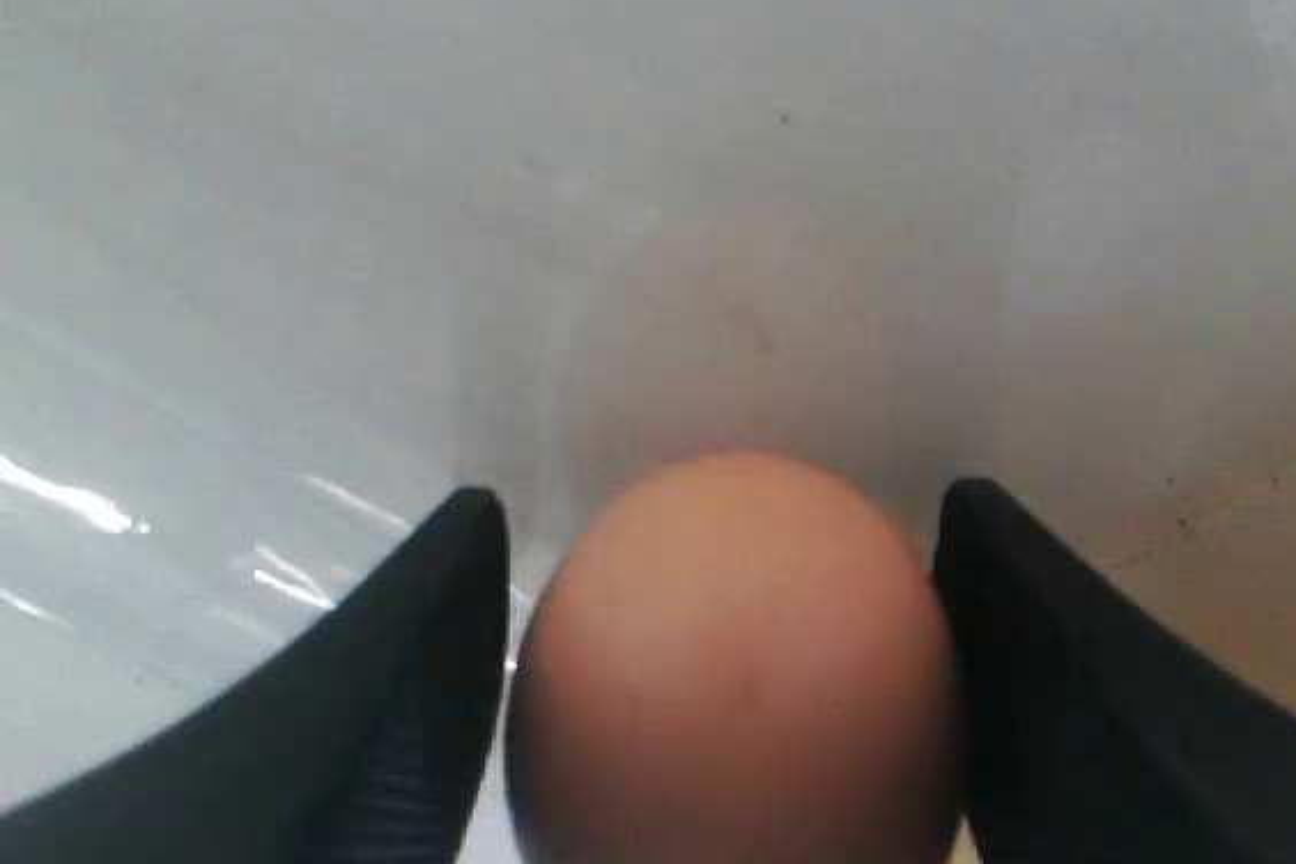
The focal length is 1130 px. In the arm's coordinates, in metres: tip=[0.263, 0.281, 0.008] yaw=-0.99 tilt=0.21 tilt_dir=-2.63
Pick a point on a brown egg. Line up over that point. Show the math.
Brown egg: pixel (729, 669)
Spot straight below the gripper: (727, 555)
Offset right in the picture ≈ 0.000 m
Offset up in the picture ≈ 0.013 m, after correcting for the viewing angle (in raw pixels, the point is below the landing spot)
Picture right, in the arm's axes = (cos(yaw), sin(yaw)) = (cos(-0.99), sin(-0.99)) = (0.549, -0.836)
Picture up, in the arm's axes = (-sin(yaw), cos(yaw)) = (0.836, 0.549)
Move = offset right × picture right + offset up × picture up = 0.000 × (0.549, -0.836) + 0.013 × (0.836, 0.549) = (0.011, 0.007) m
New position = tip + move = (0.263, 0.281) + (0.011, 0.007) = (0.274, 0.288) m
Distance to move = √(0.011² + 0.007²) = 0.013 m
Lined up already (within 0.02 m)? 0.013 < 0.02, so yes
